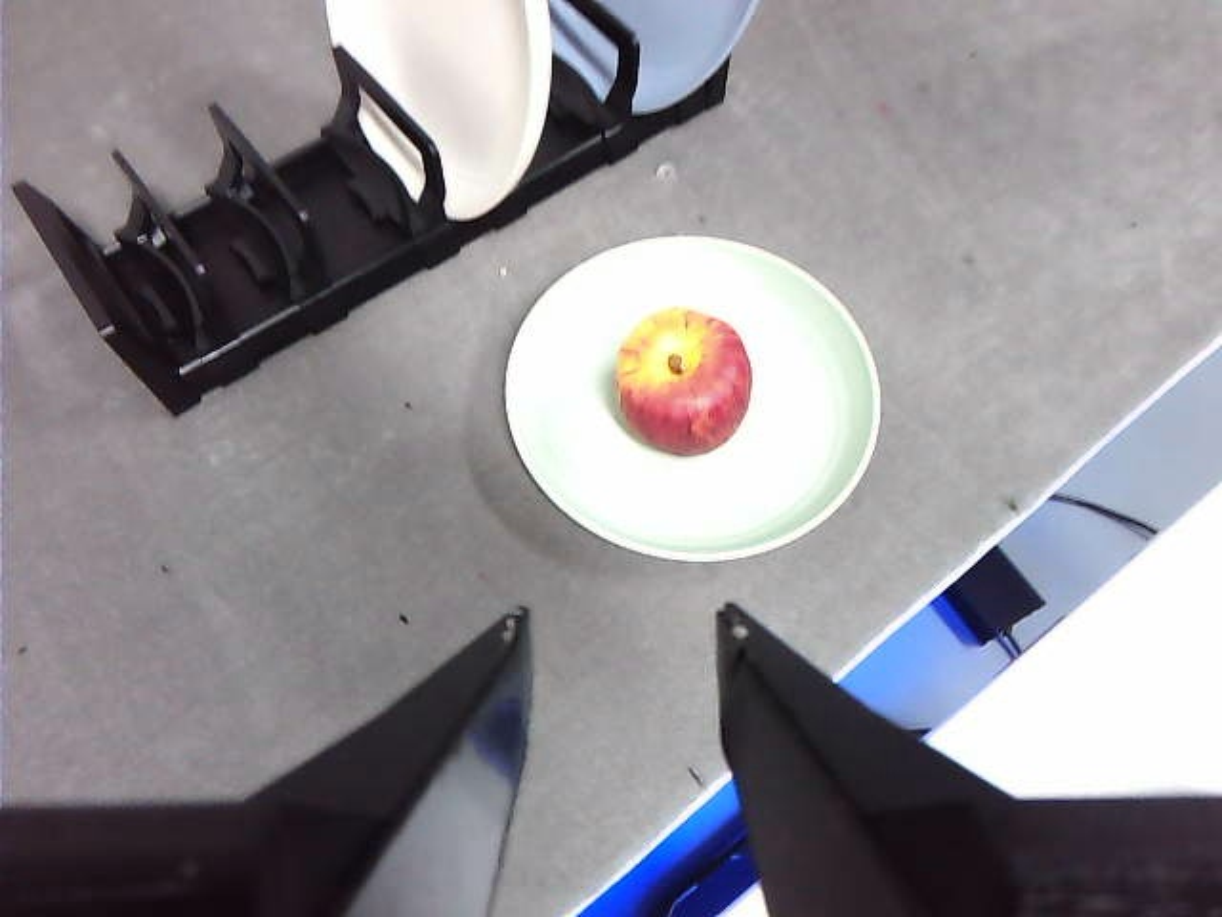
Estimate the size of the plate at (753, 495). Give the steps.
True size: about 20.1 cm
Edges: (506, 399), (879, 399)
Apparent size = 879 - 506 = 373 px
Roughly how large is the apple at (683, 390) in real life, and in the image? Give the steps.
True size: about 7.4 cm
Edges: (683, 308), (683, 453)
Apparent size = 453 - 308 = 145 px
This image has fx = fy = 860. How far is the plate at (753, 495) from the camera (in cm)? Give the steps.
Distance from the camera = focal length * true size / apparent size = 860 * 20.1 / 373 = 46.3 cm
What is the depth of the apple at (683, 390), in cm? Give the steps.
Distance from the camera = focal length * true size / apparent size = 860 * 7.4 / 145 = 43.9 cm
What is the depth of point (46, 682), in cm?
41.5
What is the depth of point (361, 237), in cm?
52.5
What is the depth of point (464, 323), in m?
0.508
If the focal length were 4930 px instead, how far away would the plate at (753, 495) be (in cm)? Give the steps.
Distance from the camera = focal length * true size / apparent size = 4930 * 20.1 / 373 = 265.7 cm
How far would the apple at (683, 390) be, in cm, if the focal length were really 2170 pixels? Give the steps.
Distance from the camera = focal length * true size / apparent size = 2170 * 7.4 / 145 = 110.7 cm
